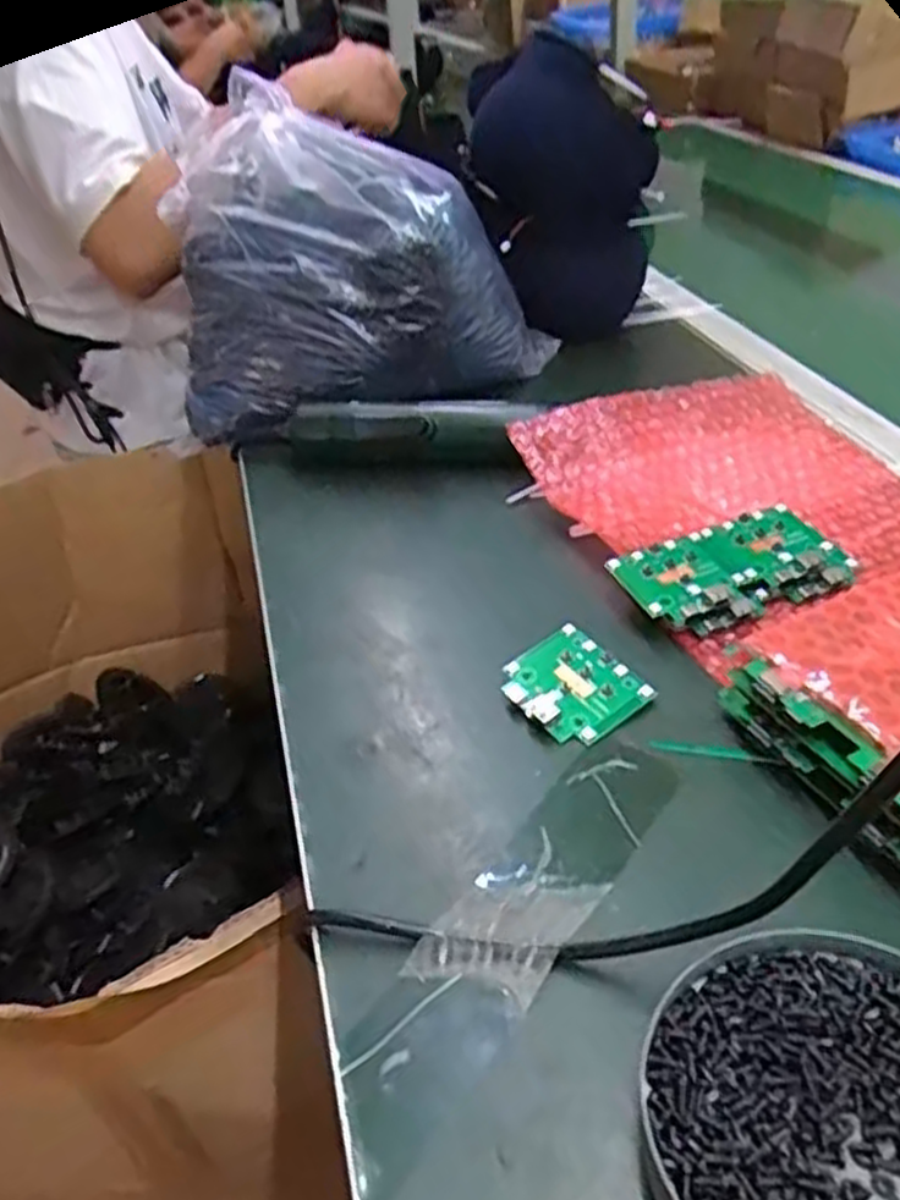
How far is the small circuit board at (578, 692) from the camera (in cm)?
43.9
